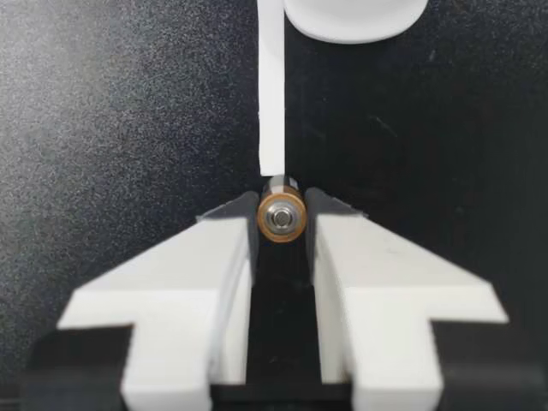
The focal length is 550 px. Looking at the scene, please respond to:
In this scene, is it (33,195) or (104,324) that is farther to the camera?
(33,195)

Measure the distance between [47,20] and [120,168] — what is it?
0.181ft

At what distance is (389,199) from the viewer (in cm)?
19.6

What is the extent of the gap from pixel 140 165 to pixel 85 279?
48 millimetres

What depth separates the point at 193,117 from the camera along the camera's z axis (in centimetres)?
19.2

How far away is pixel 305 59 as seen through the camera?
187 millimetres

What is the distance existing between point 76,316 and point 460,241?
0.162 meters

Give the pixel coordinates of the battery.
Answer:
[282, 215]

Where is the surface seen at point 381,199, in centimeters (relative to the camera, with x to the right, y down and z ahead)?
(3.9, -0.5, 19.6)

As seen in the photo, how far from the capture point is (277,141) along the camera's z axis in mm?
193

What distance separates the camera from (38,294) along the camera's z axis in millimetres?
203

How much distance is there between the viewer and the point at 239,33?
186 millimetres

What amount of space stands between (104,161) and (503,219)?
14.5 centimetres

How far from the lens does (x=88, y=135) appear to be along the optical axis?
0.633ft

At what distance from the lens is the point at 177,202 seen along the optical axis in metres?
0.197

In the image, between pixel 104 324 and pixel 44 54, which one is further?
pixel 44 54

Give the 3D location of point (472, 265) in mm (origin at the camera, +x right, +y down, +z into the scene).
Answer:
(74, 19, 200)
